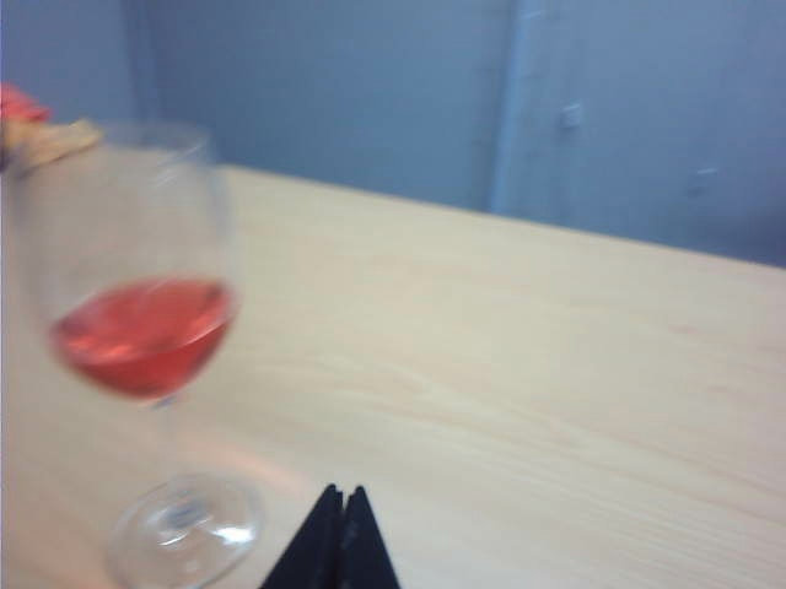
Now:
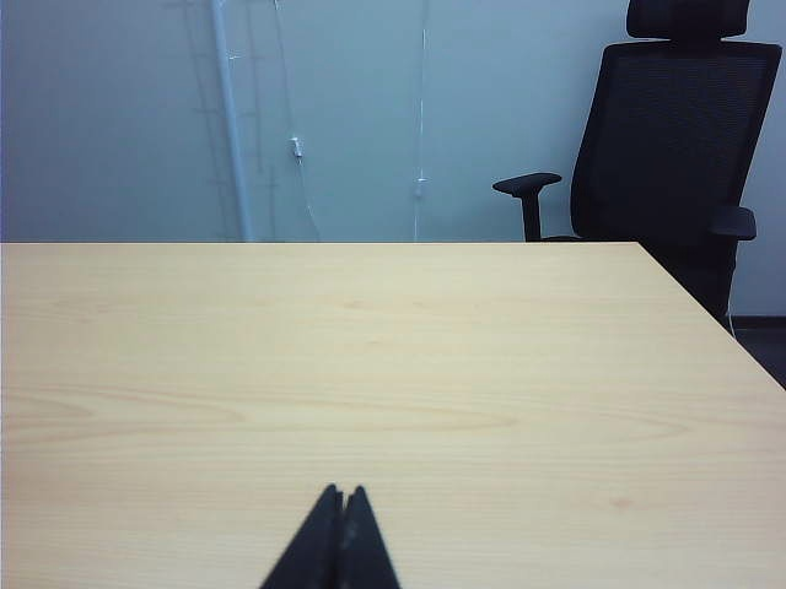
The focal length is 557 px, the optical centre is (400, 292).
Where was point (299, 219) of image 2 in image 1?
[550, 192]
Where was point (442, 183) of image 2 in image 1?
[730, 182]
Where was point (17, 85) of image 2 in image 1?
[326, 25]
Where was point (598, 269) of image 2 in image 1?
out of view
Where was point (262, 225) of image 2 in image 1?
[511, 192]
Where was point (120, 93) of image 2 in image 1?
[412, 43]
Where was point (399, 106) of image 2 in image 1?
[702, 86]
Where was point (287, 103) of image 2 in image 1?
[572, 69]
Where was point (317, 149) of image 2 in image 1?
[591, 122]
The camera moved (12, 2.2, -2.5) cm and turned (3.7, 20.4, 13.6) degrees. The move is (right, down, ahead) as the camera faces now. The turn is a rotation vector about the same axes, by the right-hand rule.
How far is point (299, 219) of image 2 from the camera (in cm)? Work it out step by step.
In image 1: (550, 192)
Lens distortion: small
Corrected for the turn = (550, 192) rotated by (-3.7, -20.4, -13.6) degrees = (327, 223)
Shift in x = 327 - 299 = 28 px
Pixels from centre = 327 - 400 = -73 px
Depth = (focal length * move right - pixels from centre * move ahead) / shift = (557 * 12 - (-73) * (-2.5)) / 28 = (6684 - 182.5) / 28 = 6501.5 / 28 = 232.2 cm
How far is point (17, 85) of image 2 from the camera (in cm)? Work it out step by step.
In image 1: (326, 25)
Lens distortion: small
Corrected for the turn = (326, 25) rotated by (-3.7, -20.4, -13.6) degrees = (44, 86)
Shift in x = 44 - 17 = 27 px
Pixels from centre = 44 - 400 = -356 px
Depth = (focal length * move right - pixels from centre * move ahead) / shift = (557 * 12 - (-356) * (-2.5)) / 27 = (6684 - 890) / 27 = 5794 / 27 = 214.6 cm
